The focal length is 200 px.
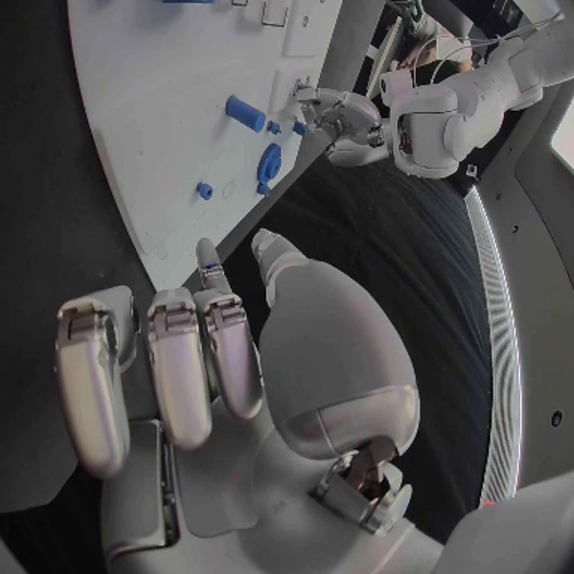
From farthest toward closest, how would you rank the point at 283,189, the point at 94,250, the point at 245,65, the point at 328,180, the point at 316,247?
1. the point at 328,180
2. the point at 316,247
3. the point at 283,189
4. the point at 245,65
5. the point at 94,250

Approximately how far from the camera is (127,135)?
0.086m

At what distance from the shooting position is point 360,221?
1.050 m

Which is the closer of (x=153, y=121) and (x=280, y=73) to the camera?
(x=153, y=121)

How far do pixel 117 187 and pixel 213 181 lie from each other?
4.35 inches

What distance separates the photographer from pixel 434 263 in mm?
1207

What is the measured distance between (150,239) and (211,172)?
8.4 cm

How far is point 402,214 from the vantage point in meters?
1.296

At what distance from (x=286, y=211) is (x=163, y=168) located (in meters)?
0.756

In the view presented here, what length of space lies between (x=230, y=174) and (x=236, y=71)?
10.1cm

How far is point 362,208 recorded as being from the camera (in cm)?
111.0

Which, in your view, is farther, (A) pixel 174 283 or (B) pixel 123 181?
(A) pixel 174 283

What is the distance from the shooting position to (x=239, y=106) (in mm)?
146

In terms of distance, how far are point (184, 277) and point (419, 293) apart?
116.7 centimetres

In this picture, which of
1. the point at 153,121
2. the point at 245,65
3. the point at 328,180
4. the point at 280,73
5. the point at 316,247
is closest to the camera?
the point at 153,121

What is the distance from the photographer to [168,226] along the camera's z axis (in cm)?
16.8

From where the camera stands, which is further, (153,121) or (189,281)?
(189,281)

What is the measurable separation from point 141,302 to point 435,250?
1.716 m

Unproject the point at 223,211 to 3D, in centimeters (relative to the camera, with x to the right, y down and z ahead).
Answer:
(-9.3, -8.8, 27.7)

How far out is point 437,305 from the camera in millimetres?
1036

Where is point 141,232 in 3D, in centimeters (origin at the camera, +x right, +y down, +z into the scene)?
(-12.3, -3.6, 13.9)

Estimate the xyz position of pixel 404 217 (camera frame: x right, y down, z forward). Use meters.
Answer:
(0.853, -0.386, 1.287)

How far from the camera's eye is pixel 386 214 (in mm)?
1196
